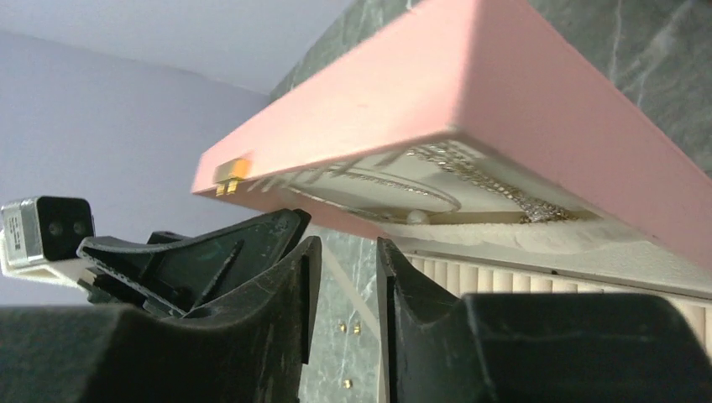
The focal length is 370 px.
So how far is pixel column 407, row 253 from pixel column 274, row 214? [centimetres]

Approximately 14.0 centimeters

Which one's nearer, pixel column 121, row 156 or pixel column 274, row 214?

Pixel column 274, row 214

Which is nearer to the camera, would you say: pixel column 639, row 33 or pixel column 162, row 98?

Pixel column 639, row 33

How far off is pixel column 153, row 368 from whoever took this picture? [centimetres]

Approximately 4.0 centimeters

